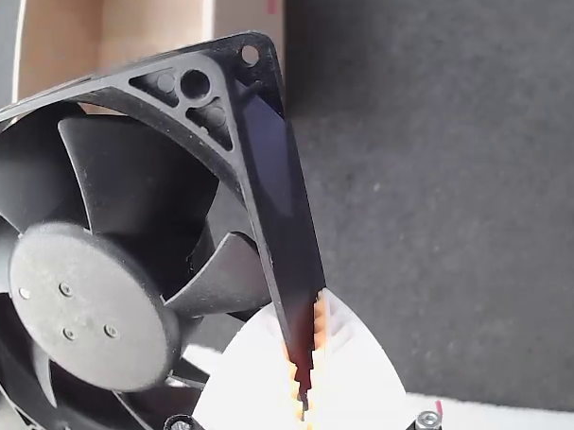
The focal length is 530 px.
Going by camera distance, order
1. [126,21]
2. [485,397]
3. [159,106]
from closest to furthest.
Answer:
1. [159,106]
2. [485,397]
3. [126,21]

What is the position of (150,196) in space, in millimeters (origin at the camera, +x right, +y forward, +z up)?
(-34, 128, 5)

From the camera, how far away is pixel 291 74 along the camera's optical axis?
0.323m

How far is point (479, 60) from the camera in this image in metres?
0.276

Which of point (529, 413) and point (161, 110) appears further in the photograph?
point (529, 413)

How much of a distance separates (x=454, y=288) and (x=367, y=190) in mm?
81

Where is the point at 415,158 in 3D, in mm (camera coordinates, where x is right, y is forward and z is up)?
(76, 299, 34)

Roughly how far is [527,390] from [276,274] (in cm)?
25.4

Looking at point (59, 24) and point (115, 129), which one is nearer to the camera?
point (115, 129)

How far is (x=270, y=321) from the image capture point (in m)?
0.129

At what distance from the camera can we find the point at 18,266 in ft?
0.440

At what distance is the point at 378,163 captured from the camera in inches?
12.16

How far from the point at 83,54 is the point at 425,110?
0.256m

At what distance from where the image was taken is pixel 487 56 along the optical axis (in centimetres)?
27.3

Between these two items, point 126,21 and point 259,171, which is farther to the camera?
point 126,21

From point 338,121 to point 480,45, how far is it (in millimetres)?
102

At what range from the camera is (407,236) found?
12.10 inches

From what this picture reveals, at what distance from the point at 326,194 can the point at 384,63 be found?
8.9 cm

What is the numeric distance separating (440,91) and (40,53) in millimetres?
272

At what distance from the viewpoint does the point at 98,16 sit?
36.8 centimetres

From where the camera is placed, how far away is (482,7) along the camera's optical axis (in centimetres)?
26.9

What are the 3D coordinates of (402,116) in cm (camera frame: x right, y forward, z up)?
(6.8, 30.0, 5.9)

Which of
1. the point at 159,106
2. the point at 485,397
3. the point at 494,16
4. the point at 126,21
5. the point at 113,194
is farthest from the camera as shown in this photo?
the point at 126,21
